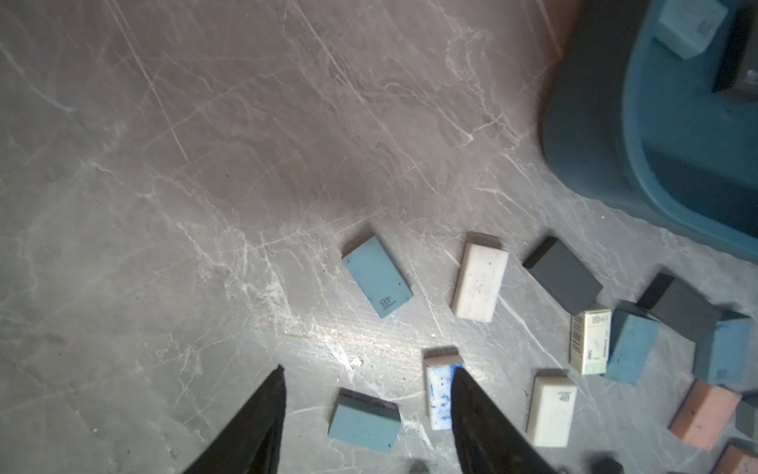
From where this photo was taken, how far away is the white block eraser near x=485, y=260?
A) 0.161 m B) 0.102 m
A)
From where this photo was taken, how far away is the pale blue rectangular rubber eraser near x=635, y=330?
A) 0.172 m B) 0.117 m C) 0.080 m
A)
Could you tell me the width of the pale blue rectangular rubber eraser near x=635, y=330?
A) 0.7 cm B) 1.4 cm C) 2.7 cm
C)
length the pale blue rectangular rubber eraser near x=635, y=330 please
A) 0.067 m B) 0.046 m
B)
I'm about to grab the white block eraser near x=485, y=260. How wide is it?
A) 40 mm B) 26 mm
B)
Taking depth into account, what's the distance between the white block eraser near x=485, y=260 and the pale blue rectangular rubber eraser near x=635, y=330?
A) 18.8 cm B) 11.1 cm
B)
